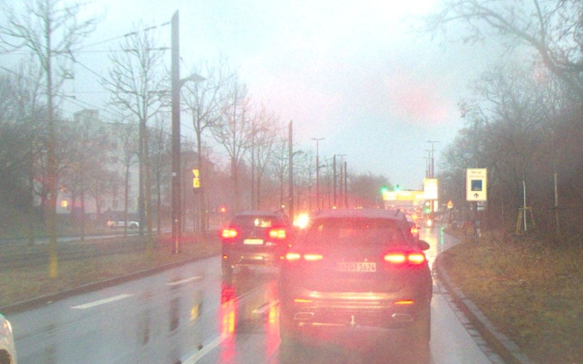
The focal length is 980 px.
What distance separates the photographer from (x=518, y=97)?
2094 inches

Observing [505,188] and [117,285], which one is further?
[505,188]

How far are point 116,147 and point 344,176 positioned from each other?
202ft

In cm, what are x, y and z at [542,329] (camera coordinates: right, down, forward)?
(319, 179, 1224)

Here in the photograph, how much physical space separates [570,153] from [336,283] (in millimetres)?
20480

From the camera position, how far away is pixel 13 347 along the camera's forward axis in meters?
5.65

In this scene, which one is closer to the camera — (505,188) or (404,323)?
(404,323)

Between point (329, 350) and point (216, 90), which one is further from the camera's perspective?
point (216, 90)

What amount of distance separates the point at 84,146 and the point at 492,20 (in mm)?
44640

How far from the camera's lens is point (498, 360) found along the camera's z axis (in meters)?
10.5

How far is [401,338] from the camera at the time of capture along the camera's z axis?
10814 millimetres

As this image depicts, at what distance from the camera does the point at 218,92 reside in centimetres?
4684

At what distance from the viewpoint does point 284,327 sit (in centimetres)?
1087

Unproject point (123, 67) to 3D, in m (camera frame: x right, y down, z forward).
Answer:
(-5.16, -3.35, 30.75)

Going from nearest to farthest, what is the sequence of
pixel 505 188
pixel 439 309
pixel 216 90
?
pixel 439 309 < pixel 216 90 < pixel 505 188

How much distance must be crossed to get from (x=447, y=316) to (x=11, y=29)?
13622mm

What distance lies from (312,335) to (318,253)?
2.90 feet

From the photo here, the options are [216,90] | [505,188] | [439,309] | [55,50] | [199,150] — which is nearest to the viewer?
[439,309]

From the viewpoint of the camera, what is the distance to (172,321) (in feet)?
153

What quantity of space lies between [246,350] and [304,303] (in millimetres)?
838

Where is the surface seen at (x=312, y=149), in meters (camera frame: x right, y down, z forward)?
(0.23, -0.35, 11.00)

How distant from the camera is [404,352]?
35.5 feet

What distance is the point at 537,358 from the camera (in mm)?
9713
